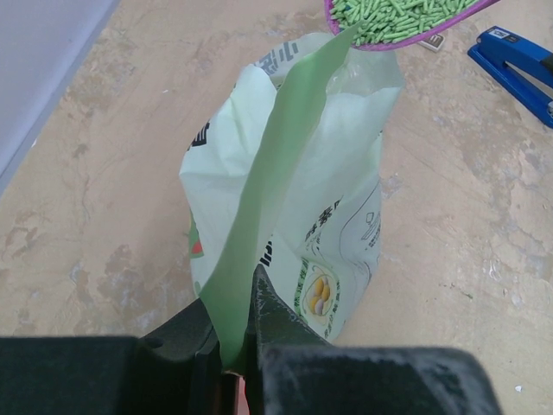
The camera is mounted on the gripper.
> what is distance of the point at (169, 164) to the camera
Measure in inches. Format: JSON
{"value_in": 17.8}
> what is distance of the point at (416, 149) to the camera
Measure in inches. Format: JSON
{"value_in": 17.5}
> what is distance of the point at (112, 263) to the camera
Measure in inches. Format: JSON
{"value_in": 16.0}
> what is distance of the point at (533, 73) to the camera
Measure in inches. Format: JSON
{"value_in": 17.1}
